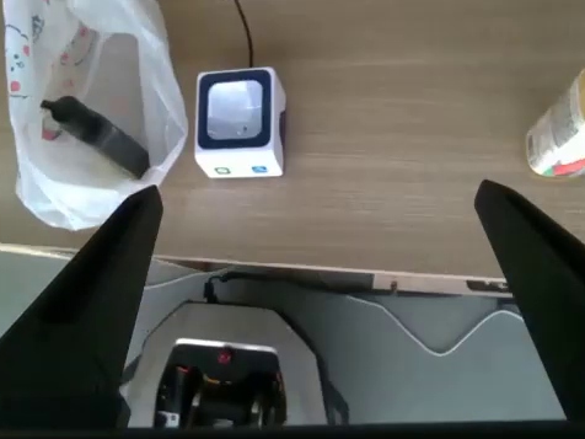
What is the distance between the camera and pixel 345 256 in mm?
451

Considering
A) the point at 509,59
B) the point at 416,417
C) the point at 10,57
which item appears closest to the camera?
the point at 10,57

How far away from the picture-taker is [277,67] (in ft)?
1.702

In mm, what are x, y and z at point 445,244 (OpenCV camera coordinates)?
(167, 27, 441)

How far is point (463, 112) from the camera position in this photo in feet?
1.543

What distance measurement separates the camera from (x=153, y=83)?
1.525 ft

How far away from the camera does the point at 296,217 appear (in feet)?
1.536

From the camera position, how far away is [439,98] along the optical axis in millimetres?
478

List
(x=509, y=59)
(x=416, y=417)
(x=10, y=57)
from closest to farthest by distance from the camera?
(x=10, y=57)
(x=509, y=59)
(x=416, y=417)

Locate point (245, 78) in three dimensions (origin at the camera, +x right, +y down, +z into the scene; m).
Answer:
(-0.052, -0.156, 0.442)

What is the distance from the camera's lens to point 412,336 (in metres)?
1.106

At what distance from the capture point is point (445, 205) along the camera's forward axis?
0.449 meters

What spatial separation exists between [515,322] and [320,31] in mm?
951

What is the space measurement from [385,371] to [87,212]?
911 millimetres

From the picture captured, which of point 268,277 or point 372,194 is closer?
point 372,194

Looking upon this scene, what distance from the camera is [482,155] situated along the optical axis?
0.456 m

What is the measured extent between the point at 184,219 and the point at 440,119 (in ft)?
1.068

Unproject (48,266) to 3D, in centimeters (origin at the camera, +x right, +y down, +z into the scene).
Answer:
(-80.2, 15.4, 129.9)

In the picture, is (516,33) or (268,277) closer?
(516,33)

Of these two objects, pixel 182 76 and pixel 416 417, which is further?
pixel 416 417

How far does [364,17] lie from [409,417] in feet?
3.205

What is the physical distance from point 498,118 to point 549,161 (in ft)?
0.289

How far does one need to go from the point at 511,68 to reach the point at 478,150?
112 millimetres
